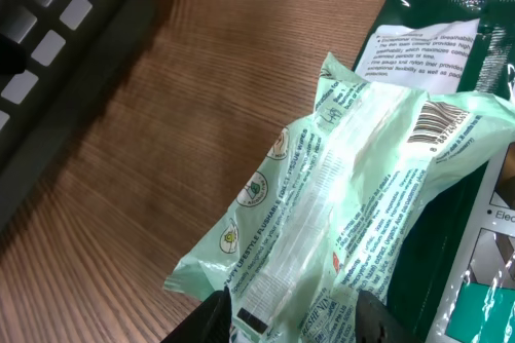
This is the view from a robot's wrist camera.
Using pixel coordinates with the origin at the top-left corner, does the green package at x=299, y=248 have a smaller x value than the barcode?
yes
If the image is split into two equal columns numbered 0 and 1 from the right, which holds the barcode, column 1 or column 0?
column 0
